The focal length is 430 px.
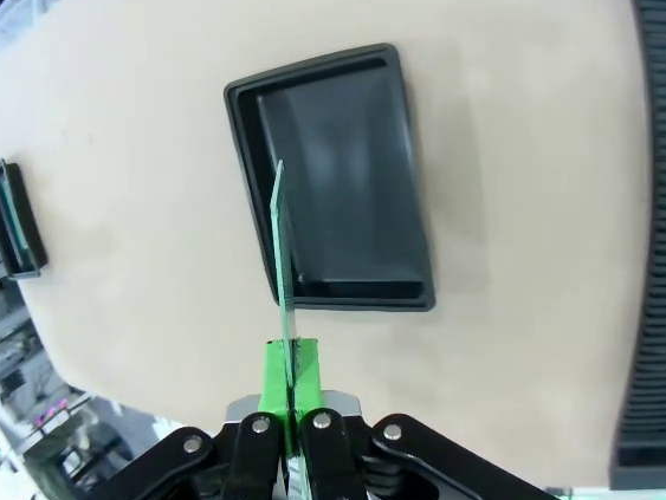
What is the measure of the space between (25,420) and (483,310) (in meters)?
3.09

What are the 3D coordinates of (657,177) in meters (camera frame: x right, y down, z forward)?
(0.212, -0.048, 0.220)

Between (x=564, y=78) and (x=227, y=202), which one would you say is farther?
(x=227, y=202)

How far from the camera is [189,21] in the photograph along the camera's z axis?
1.083 feet

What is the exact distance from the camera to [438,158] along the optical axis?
0.29 metres

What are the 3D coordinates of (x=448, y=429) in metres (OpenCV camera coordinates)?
(0.112, 0.171, 0.375)

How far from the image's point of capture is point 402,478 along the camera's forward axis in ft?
0.31

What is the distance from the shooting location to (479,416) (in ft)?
1.17

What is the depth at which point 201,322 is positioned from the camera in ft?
1.49

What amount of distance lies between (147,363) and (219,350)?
0.15 meters

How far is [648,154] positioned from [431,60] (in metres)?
0.17

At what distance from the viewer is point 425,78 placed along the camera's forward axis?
0.28 metres

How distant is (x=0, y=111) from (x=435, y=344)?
2.251 feet

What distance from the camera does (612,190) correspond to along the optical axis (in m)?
0.25

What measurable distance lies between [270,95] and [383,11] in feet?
0.37

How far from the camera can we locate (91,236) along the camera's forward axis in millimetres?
487

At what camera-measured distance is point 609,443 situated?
1.015ft

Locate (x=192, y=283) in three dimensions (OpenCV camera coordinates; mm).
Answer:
(-149, 35, 437)

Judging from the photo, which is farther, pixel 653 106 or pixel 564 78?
pixel 564 78

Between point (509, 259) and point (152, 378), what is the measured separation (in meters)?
0.49

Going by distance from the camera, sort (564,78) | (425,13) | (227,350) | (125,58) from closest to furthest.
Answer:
(564,78) → (425,13) → (125,58) → (227,350)

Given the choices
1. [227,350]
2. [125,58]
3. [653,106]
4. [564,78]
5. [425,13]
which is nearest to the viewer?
[653,106]
